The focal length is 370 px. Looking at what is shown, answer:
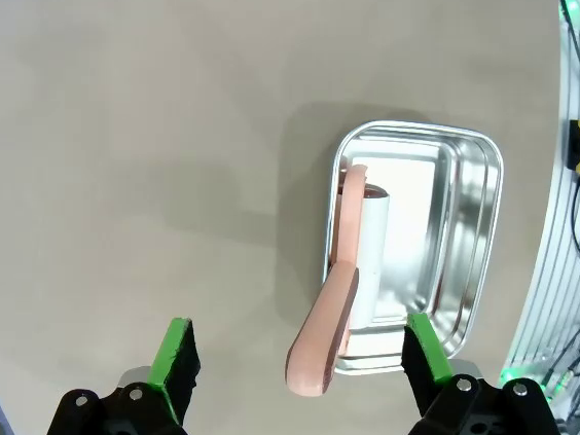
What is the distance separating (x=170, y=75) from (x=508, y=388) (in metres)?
0.266

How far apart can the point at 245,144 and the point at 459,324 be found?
22.2 cm

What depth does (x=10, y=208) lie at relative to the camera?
25.3 cm

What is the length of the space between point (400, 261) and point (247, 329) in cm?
14.2

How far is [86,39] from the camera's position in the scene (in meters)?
0.230

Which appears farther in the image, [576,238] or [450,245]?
[576,238]

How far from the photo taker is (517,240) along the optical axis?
0.320 meters

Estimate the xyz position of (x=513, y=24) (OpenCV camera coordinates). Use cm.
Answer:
(20.1, -17.6, 26.3)

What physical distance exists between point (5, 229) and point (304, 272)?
10.36 inches

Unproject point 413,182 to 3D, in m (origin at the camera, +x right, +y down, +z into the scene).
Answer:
(0.100, -0.028, 0.290)

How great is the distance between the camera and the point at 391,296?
1.032 ft

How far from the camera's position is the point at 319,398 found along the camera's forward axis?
1.107ft

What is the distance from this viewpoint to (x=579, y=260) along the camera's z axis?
520mm

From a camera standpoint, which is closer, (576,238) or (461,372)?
(461,372)

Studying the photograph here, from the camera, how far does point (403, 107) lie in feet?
0.898

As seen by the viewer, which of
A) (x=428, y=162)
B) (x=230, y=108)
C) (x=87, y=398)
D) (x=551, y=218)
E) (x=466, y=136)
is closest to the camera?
(x=87, y=398)

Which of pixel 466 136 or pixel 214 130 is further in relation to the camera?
pixel 214 130

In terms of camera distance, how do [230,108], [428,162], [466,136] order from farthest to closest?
1. [428,162]
2. [230,108]
3. [466,136]

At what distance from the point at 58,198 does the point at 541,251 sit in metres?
0.636

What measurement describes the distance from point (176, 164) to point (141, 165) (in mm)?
27

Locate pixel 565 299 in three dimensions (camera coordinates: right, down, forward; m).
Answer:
(0.498, 0.148, 0.537)

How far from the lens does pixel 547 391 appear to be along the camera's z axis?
0.517 meters

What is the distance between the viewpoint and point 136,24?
0.233 metres
